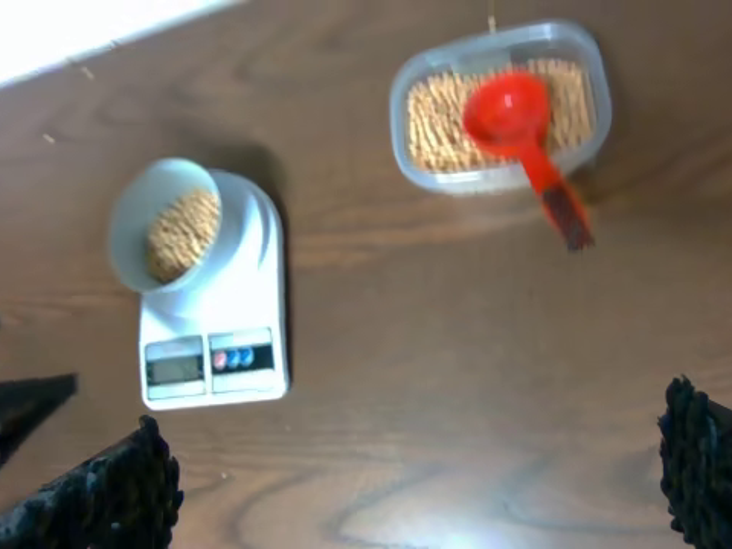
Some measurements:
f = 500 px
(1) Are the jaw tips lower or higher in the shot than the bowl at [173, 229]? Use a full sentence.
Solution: In the shot, the jaw tips appear lower than the bowl at [173, 229].
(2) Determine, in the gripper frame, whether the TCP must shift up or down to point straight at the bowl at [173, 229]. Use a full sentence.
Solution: For pointing at the bowl at [173, 229], the required vertical shift in the gripper's own frame is down.
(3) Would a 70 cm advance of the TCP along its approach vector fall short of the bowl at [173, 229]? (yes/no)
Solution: No.
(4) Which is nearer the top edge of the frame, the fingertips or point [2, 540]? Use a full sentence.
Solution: The fingertips are nearer the top of the frame than point [2, 540].
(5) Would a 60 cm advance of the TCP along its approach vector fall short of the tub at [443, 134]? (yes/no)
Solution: No.
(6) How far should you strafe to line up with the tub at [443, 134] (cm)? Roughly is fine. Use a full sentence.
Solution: For the fingers to line up with the tub at [443, 134], the hand should shift 3 cm right.
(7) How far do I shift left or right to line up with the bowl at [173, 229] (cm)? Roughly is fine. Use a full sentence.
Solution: With respect to the gripper tips, the lateral displacement of the bowl at [173, 229] is 21 cm left.
